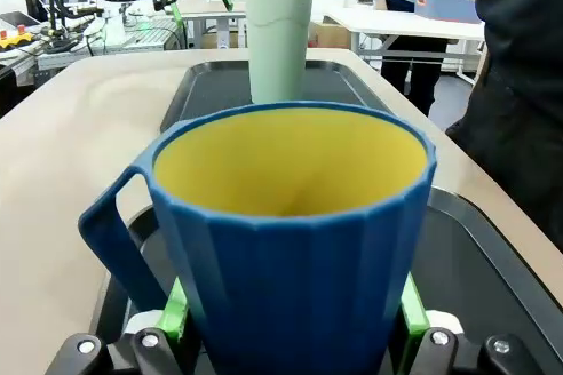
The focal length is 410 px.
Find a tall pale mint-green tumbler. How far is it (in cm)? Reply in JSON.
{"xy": [277, 1], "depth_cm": 44.9}
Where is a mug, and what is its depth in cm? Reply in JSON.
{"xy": [290, 204], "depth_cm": 13.7}
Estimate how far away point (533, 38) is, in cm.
32.3
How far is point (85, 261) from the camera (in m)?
0.256
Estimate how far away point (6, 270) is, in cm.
23.8
